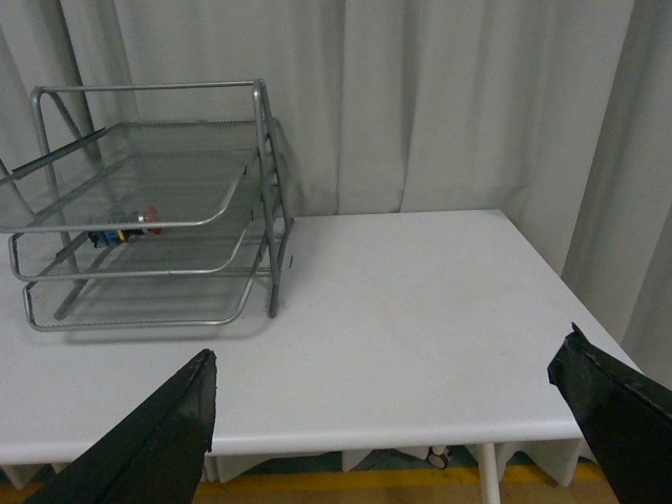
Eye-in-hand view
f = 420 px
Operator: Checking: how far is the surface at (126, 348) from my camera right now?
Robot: Around 48.8 cm.
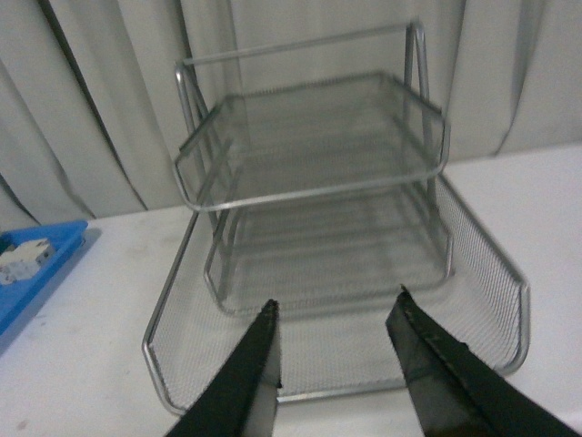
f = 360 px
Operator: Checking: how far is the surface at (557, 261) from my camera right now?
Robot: Around 42.2 cm.
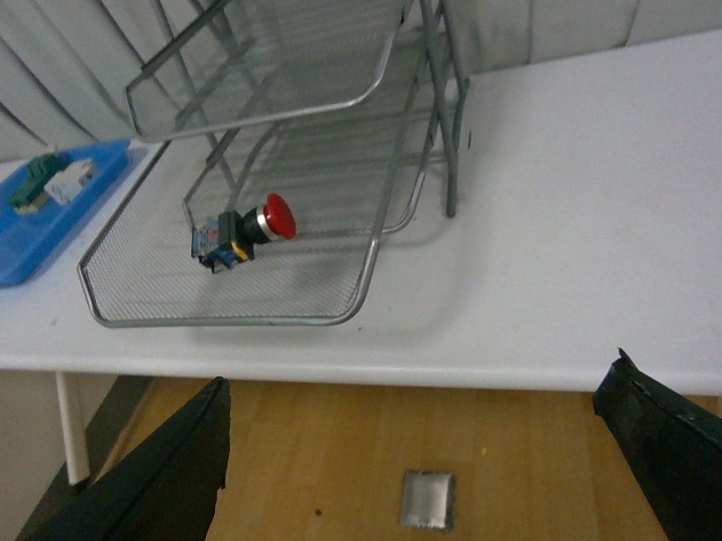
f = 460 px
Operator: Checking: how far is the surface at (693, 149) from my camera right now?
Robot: Around 42.5 cm.
